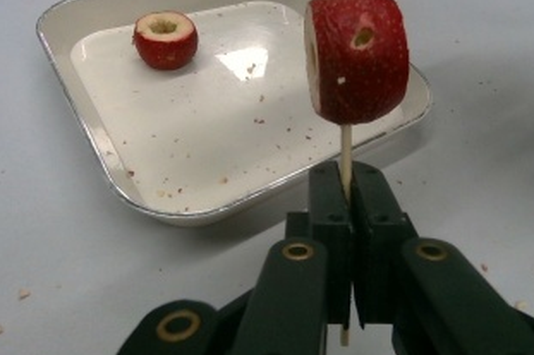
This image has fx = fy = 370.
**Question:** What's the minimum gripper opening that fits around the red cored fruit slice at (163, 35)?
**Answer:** Looks like 2.8 centimetres.

